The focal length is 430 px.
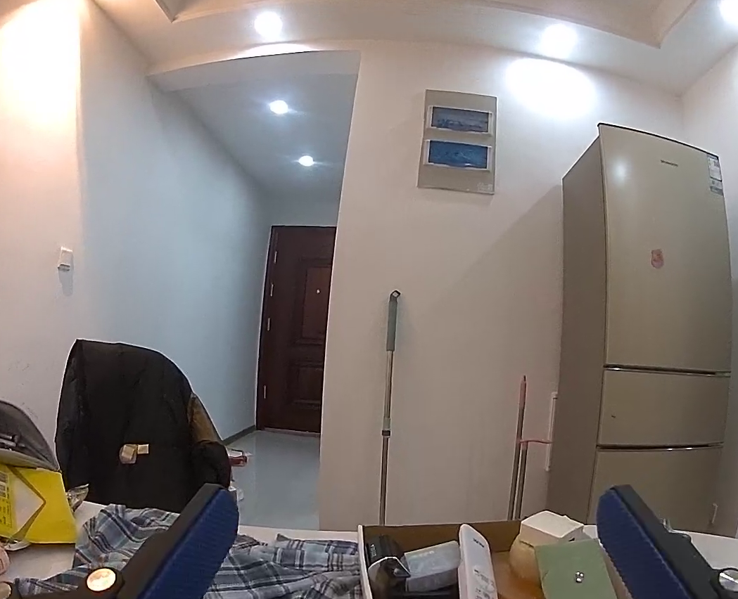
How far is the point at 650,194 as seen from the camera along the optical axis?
119.2cm

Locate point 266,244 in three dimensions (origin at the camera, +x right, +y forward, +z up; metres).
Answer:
(-1.118, 4.603, 0.615)

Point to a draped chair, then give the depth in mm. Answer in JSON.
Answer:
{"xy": [137, 436], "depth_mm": 1247}

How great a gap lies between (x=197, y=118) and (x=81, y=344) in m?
2.15

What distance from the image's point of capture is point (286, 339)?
176.26 inches

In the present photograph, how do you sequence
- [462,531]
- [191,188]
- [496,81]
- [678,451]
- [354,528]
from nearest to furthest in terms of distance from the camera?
[462,531] → [678,451] → [354,528] → [496,81] → [191,188]

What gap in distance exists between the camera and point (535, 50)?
182.2 centimetres

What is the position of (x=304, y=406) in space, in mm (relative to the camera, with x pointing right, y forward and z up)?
(-675, 4344, -1091)

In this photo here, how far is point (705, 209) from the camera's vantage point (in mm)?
1160

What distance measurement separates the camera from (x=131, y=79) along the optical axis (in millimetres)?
1936

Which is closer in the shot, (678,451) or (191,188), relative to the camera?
(678,451)

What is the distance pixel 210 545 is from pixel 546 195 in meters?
1.90

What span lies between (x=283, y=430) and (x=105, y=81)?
3.68 m

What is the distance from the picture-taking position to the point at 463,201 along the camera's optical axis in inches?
69.70

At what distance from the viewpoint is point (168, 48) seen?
1.95 m

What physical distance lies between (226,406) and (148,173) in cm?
220.8

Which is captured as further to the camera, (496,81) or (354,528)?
(496,81)

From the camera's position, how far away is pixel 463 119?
1814 millimetres
